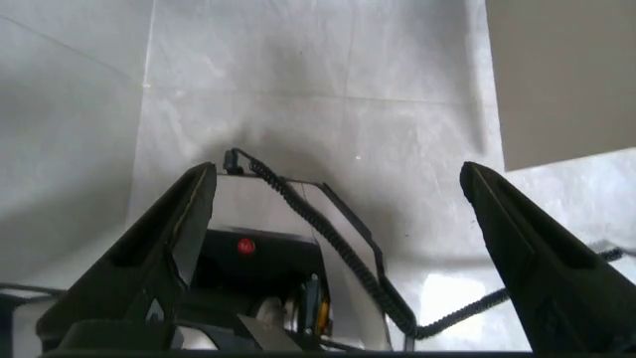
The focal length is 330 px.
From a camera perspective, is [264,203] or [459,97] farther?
[459,97]

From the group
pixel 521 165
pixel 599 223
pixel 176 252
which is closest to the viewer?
pixel 176 252

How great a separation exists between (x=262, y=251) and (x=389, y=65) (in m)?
0.526

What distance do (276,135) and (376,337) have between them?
20.11 inches

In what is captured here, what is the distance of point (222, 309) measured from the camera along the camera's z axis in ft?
1.433

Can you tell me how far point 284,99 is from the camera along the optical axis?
0.821 m

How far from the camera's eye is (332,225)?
1.744ft

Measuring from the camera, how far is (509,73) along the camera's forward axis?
544 millimetres

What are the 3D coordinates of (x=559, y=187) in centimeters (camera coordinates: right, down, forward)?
(52.7, 2.0, 69.6)

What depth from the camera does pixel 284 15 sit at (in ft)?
2.724

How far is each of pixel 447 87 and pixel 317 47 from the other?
0.328 meters

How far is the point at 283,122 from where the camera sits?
818 mm

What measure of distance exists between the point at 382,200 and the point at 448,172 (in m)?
0.163

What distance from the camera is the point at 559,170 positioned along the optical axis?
0.698 metres

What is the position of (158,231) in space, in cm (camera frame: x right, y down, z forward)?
(-4.4, 1.5, 9.1)

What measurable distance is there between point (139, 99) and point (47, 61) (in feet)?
0.807

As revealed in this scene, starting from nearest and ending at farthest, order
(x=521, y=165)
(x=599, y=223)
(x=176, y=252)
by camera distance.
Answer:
(x=176, y=252)
(x=521, y=165)
(x=599, y=223)

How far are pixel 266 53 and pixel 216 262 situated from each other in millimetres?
541

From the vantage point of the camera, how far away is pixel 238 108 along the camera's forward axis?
2.766 feet

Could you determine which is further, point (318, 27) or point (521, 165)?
point (318, 27)

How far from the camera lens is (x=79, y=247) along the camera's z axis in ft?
2.544

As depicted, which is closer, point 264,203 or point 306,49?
point 264,203

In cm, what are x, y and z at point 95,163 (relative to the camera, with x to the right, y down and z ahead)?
(-53.4, -3.5, 78.8)
